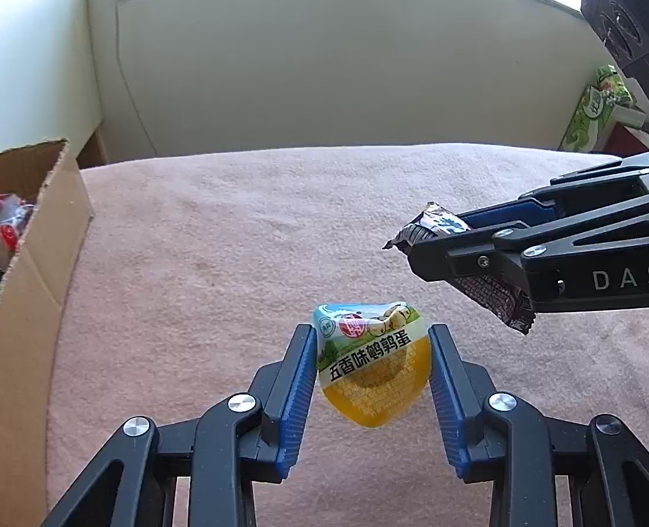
[request] Is the camera more than 12 inches away from the point at x=117, y=121? (yes/no)
[reply] Yes.
[request] Depth comparison between the point at x=81, y=273 and the point at x=264, y=111: which is farther?
[reply] point at x=264, y=111
[request] Compute the norm of the vector from the point at x=544, y=85 to the point at x=342, y=10. Give it in inches. Number only.
[reply] 21.6
[request] The point at x=425, y=158 or the point at x=342, y=10, farther from camera?
[reply] point at x=342, y=10
[request] the depth at the point at x=544, y=85 in inches? Number only.
[reply] 27.8
[request] Give me the range from the camera to the point at x=421, y=164. Give it in inches. Number only.
[reply] 12.3
